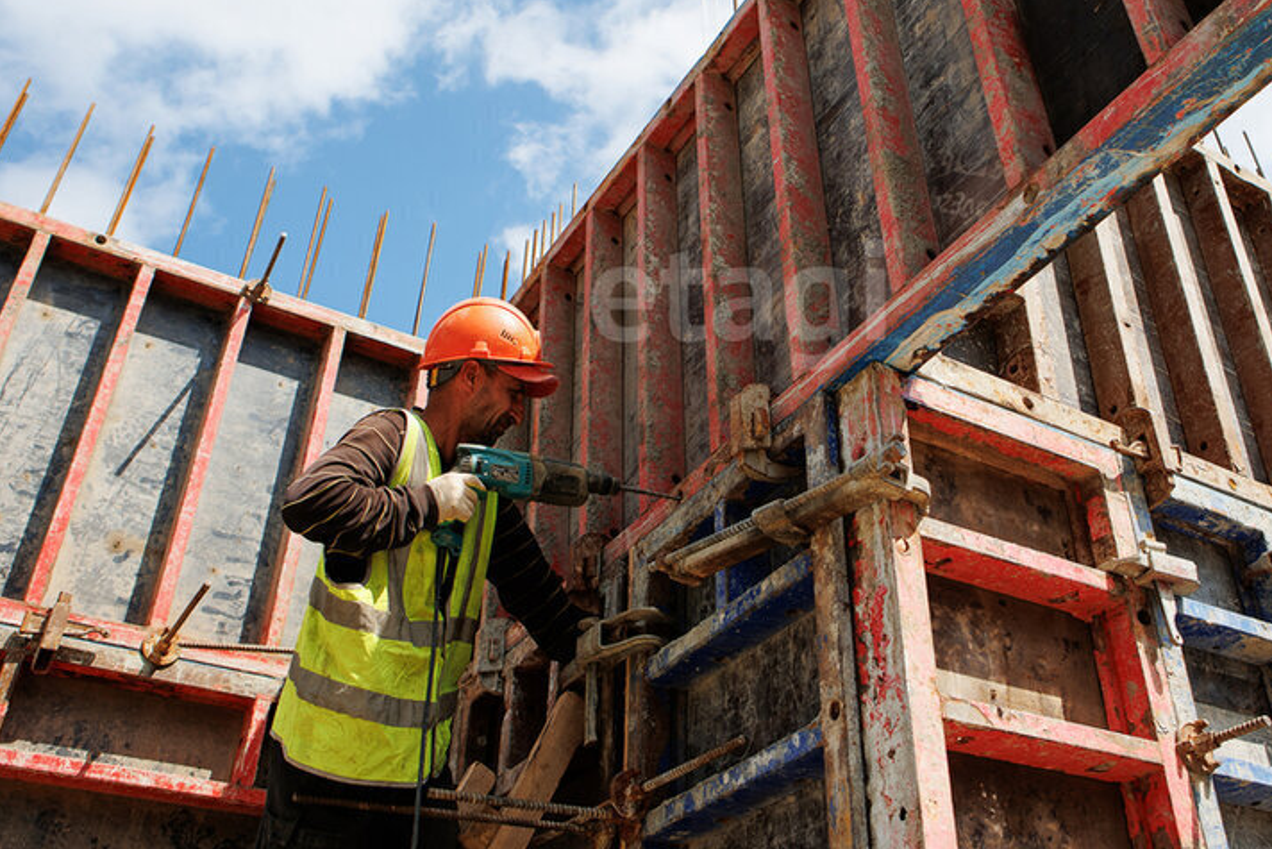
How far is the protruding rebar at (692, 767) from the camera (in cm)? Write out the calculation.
Opposite edges: (640, 790), (745, 739)
Real size ≈ 39.0 cm
Size in pixels = √((745 − 640)² + (790 − 739)²) = 117 px
Focal length ≈ 1090 px
Depth = focal length × real size ÷ size in pixels = 1090 × 39.0 ÷ 117 = 363.3 cm
